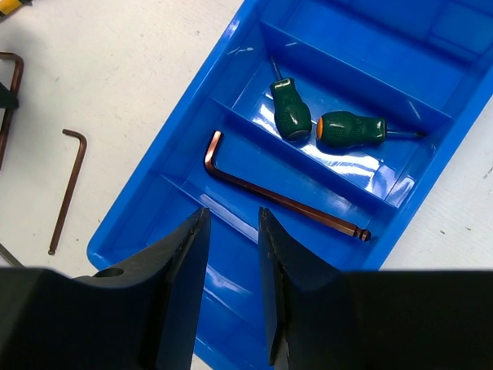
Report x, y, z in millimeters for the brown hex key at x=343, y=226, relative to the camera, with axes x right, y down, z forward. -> (80, 40, 267)
